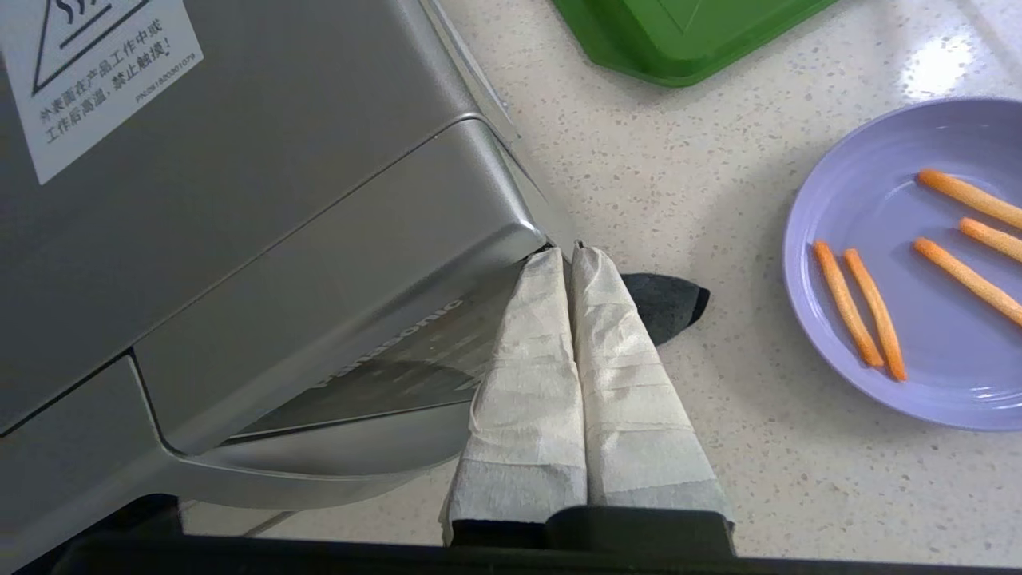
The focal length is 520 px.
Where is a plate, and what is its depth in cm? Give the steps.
Pixel: (878, 376)
Endpoints: (901, 109), (901, 411)
Size in the image = 411 − 109 = 302 px
Real size ≈ 18.7 cm
Depth = focal length × real size / size in the image = 520 × 18.7 / 302 = 32.2 cm
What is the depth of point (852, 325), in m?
0.314
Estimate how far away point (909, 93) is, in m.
0.346
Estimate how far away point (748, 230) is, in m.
0.358
